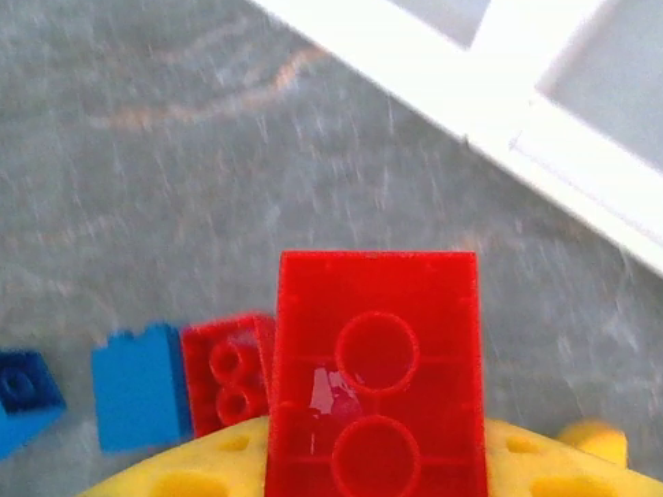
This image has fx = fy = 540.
Suppose someone stood far beyond both objects, looking straight back toward the camera. Which would be nearer to them, the small red plastic brick at pixel (375, 475) or the blue block at pixel (141, 400)? the blue block
For someone standing in front of the camera and facing it, is the blue block at pixel (141, 400) to their right or left? right
